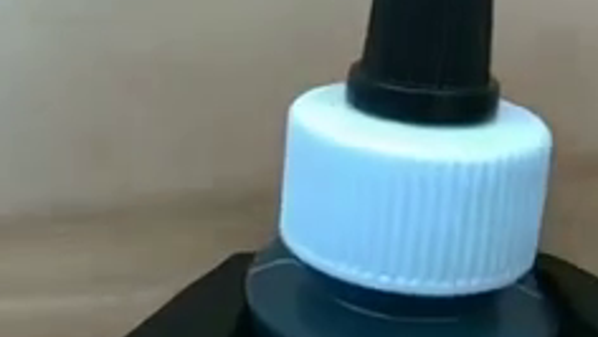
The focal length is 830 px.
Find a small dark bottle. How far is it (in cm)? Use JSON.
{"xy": [404, 323], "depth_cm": 8.1}
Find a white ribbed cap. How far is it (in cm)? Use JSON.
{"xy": [411, 216], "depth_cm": 7.6}
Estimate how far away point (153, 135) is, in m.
0.096
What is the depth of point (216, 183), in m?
0.097
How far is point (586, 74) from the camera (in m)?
0.092
